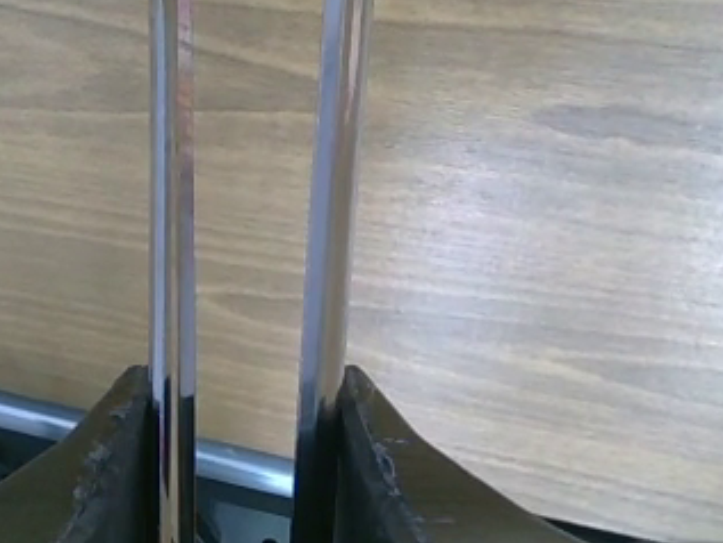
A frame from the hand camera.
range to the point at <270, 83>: 260mm
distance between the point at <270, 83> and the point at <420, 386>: 109mm
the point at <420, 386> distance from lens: 295mm
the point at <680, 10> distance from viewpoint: 242mm
